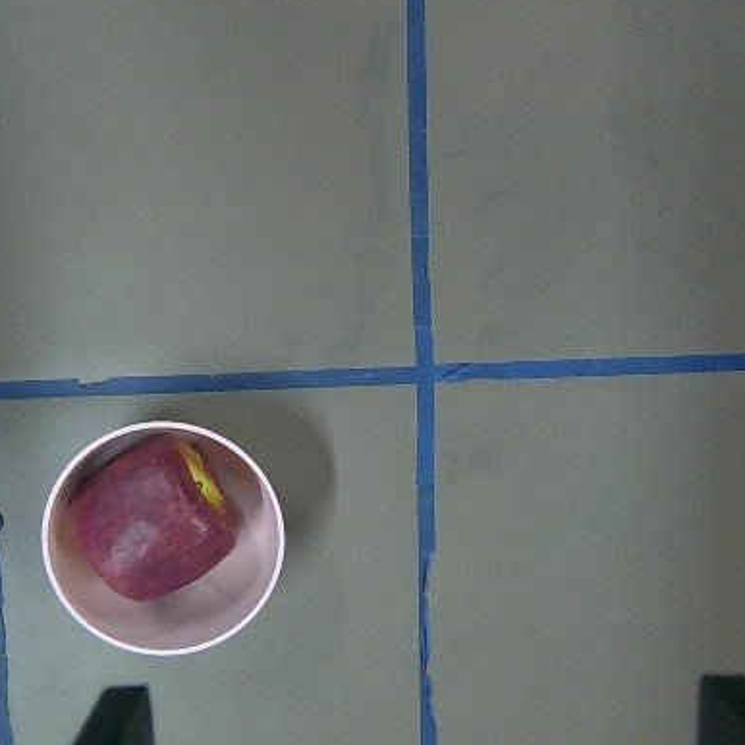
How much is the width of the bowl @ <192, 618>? Edge to edge, the bowl @ <192, 618> spans 12.1 cm.
